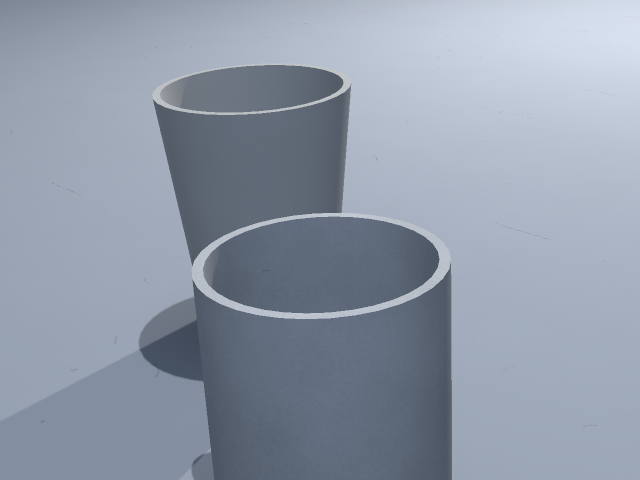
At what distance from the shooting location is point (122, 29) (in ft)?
3.507

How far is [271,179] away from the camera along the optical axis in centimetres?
39.1

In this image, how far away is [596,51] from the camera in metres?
0.875

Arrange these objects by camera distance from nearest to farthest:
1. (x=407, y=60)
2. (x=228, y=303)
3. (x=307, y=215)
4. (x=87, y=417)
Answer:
(x=228, y=303) < (x=307, y=215) < (x=87, y=417) < (x=407, y=60)

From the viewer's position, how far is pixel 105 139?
2.346ft

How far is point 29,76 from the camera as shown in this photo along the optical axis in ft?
2.949

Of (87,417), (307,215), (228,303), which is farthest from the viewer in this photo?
(87,417)

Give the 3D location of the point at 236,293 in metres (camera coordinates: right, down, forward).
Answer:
(-0.024, 0.015, 0.302)

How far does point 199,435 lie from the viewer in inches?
14.70

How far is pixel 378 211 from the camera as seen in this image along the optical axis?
0.565m

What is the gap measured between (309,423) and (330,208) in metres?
0.166

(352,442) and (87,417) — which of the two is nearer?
(352,442)

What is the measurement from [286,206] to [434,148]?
27.8 cm

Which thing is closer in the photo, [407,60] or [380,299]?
[380,299]

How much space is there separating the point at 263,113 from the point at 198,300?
12.6 cm

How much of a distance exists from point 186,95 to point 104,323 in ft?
0.348

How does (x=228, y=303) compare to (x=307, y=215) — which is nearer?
(x=228, y=303)

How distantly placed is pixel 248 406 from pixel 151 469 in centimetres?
10.7

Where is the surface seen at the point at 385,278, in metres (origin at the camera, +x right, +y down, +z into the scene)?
(0.019, 0.011, 0.308)

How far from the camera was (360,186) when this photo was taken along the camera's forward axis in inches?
23.73

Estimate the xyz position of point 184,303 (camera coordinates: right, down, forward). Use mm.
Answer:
(-61, 28, 473)

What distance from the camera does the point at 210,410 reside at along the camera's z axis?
0.920 ft
